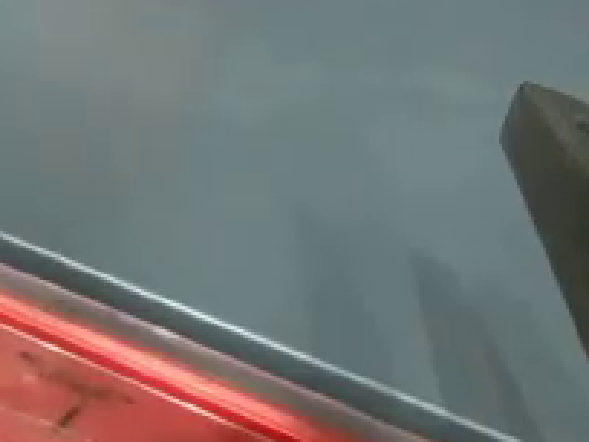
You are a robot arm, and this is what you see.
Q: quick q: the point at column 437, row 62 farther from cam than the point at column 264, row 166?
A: Yes.
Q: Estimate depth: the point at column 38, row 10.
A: 8.8 inches.
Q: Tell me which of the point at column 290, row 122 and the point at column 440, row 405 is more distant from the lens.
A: The point at column 290, row 122.
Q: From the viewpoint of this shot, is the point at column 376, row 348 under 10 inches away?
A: Yes.
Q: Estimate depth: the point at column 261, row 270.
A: 7.5 inches.
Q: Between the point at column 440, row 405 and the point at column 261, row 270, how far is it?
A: 1.6 inches.
